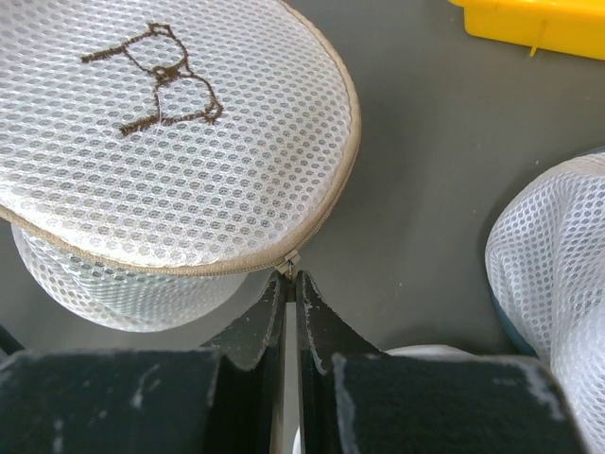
The distance from the camera to point (163, 175) comes out to 12.5 cm.
Point (216, 270) and point (574, 348) sit about 15.2 cm from each other.
The distance separating point (397, 301) and point (163, 175) is roughly 18.6 cm.
As for point (216, 270) and point (574, 348), the farther away is point (574, 348).
Of point (159, 335) and point (66, 198), the more distant from the viewpoint is point (159, 335).
Looking through the camera, point (397, 301) is about 25.7 cm away.
The estimated depth of point (32, 148) from the camera is 11.7 cm.
